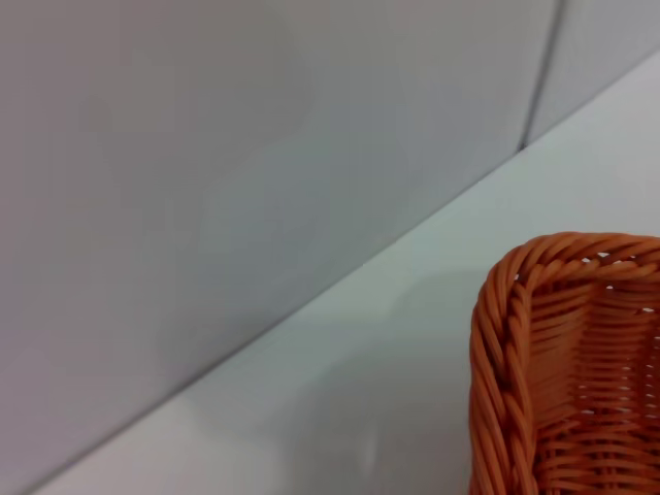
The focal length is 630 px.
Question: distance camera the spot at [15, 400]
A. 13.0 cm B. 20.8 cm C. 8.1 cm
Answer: B

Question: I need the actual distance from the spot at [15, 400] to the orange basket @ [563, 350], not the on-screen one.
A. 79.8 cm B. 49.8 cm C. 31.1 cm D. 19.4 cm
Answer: D

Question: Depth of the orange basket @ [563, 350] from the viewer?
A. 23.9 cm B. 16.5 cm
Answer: A

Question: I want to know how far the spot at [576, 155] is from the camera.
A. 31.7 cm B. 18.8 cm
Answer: A

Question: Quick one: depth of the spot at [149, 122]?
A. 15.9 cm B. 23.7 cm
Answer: A

